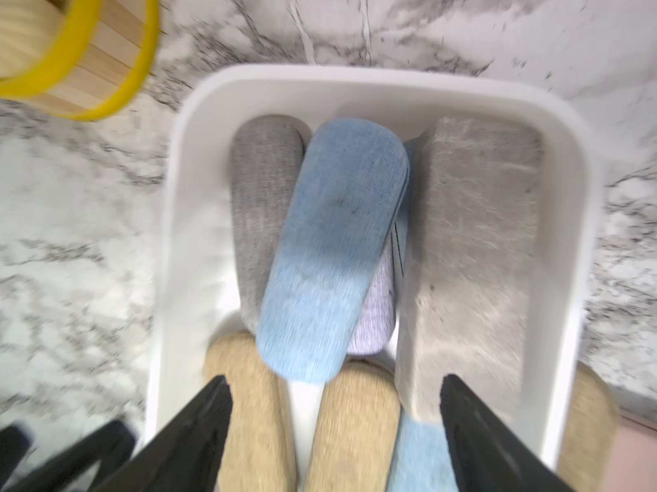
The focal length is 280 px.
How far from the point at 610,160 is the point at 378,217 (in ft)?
0.642

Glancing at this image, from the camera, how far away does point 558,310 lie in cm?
15.0

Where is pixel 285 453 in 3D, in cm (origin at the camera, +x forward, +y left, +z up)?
(22.0, 3.4, -15.2)

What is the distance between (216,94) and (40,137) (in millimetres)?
252

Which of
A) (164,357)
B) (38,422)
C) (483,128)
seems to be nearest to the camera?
(483,128)

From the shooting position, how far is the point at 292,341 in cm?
17.5

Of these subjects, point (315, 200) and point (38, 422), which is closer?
point (315, 200)

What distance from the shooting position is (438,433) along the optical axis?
198 millimetres

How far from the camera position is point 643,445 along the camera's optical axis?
0.185 meters

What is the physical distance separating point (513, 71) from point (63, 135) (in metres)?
0.423

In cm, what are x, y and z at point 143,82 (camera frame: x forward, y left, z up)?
(26.1, 17.4, 14.4)

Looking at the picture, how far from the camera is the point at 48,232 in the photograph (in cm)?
29.5

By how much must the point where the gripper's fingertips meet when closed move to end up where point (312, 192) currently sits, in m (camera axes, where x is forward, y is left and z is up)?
(0.068, 0.013, 0.079)

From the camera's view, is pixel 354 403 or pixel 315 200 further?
pixel 354 403

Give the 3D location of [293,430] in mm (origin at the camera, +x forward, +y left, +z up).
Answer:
(252, 31, -154)

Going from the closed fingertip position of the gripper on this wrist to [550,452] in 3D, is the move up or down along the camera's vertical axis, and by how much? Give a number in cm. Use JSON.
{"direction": "down", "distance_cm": 6.0}

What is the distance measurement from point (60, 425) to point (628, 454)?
1.658ft

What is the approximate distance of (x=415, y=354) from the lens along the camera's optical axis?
0.157 meters

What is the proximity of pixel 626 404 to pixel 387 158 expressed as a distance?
0.858 ft

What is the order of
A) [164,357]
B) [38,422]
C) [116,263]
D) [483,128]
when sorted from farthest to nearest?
[38,422], [116,263], [164,357], [483,128]

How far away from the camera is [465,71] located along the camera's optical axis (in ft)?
0.707

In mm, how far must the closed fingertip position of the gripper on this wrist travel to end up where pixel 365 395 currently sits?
122

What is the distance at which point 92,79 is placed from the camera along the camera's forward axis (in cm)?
22.8

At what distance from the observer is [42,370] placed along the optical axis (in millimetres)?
305

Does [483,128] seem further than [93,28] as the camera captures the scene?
No

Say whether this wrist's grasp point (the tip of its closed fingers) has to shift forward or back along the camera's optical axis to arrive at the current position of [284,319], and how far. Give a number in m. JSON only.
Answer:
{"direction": "forward", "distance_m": 0.078}

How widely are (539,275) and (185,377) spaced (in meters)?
0.246
